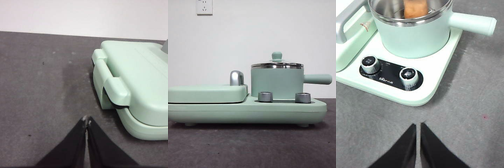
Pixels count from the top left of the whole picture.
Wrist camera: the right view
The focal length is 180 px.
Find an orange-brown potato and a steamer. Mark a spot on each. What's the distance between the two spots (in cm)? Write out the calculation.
Orange-brown potato: at (415, 6), depth ~ 33.5 cm
Steamer: at (412, 34), depth ~ 32.0 cm
Offset in the image plane ~ 5.6 cm
Depth offset = 33.5 - 32.0 = 1.5 cm
Distance = sqrt(offset in the image plane**2 + depth offset**2) = sqrt(5.6**2 + 1.5**2) = 5.8 cm
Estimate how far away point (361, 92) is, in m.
0.40
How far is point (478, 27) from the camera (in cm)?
32.2
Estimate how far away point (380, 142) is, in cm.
33.6
